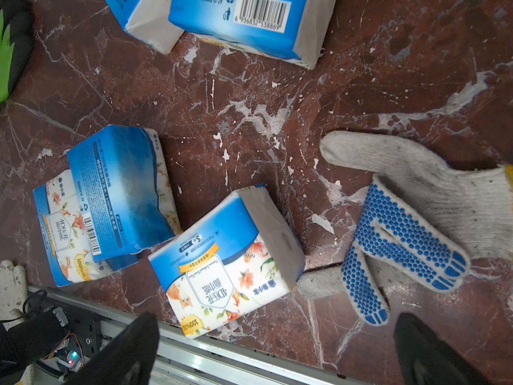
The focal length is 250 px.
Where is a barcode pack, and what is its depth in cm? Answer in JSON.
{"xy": [105, 206], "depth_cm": 28.1}
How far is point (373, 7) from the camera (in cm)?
23.1
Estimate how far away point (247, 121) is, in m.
0.289
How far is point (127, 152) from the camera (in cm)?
28.5
